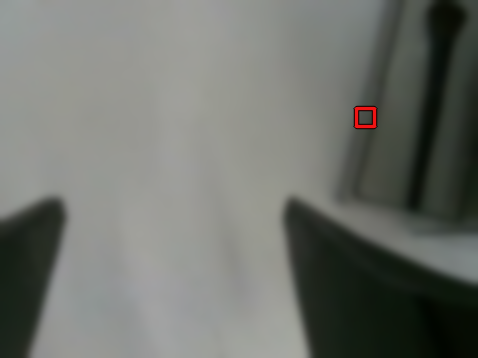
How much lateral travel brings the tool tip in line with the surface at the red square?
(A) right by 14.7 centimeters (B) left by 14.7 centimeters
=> (A) right by 14.7 centimeters
